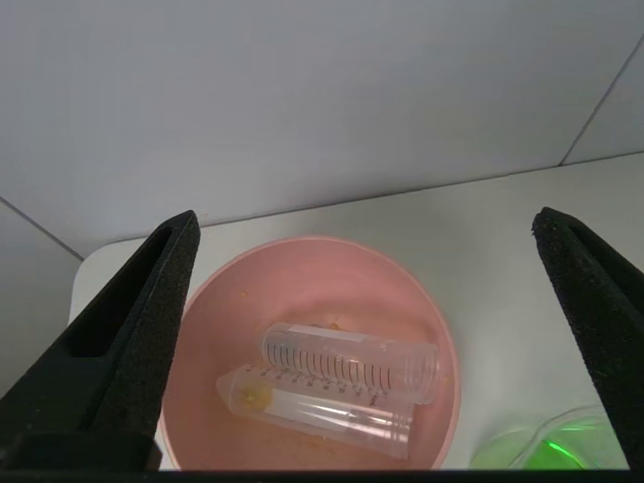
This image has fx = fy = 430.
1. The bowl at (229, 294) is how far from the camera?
25.6 cm
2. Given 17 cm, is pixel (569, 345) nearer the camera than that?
No
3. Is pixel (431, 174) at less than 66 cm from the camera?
Yes
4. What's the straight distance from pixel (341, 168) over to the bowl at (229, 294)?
11.9 cm
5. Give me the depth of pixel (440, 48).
22.5 cm
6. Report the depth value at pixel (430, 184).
34.5 cm
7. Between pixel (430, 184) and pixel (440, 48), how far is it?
13.5 cm
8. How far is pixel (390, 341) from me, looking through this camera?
26.8 cm
